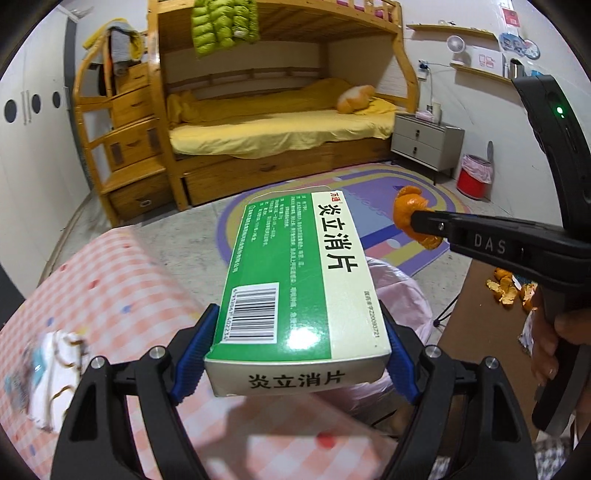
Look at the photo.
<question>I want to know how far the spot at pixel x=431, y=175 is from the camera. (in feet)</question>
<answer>approx. 4.9 feet</answer>
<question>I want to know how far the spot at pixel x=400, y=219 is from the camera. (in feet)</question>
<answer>approx. 0.6 feet</answer>
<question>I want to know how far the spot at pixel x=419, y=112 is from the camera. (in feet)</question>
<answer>approx. 4.4 feet</answer>
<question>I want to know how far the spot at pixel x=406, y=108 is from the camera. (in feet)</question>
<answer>approx. 5.1 feet</answer>
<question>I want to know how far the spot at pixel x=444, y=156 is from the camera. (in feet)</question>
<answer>approx. 4.0 feet</answer>
